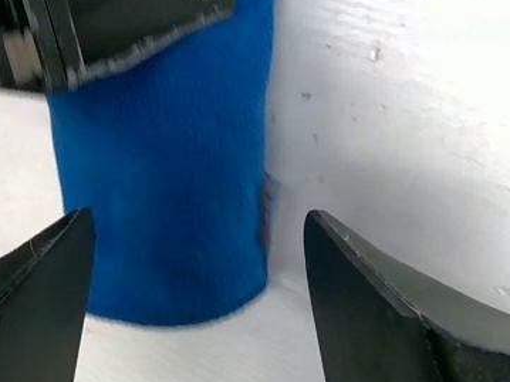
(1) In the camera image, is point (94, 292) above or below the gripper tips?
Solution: below
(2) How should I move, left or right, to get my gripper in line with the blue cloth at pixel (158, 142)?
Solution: left
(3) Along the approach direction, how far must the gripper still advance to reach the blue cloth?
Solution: 3.4 centimeters
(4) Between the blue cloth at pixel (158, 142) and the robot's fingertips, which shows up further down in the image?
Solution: the robot's fingertips
